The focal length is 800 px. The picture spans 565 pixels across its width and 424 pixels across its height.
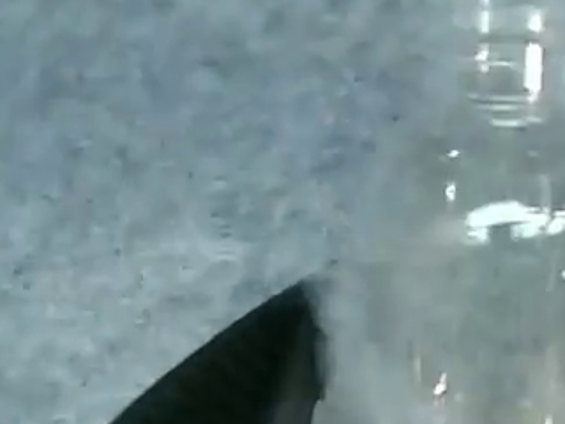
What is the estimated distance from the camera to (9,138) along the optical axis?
5.04 inches

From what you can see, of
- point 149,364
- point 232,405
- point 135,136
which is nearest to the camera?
point 232,405

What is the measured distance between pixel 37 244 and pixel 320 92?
2.13 inches

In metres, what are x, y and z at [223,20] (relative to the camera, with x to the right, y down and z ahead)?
(-0.008, -0.027, 0.115)

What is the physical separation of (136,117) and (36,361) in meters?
0.053

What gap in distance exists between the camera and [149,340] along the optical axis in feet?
0.475

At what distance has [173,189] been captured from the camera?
129 mm

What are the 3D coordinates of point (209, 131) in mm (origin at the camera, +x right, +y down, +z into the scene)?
(-11, -12, 124)

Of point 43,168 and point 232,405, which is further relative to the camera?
point 43,168

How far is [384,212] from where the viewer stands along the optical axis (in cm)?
12.5

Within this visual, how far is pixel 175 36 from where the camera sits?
0.117 meters

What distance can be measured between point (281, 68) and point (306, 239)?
0.029 meters

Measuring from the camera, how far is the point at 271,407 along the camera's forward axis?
0.344 feet

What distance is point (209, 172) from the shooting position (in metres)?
0.127

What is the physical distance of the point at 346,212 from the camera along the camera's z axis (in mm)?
127

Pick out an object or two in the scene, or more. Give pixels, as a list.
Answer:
- clear bottle (502, 285)

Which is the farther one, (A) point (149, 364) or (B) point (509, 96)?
(A) point (149, 364)
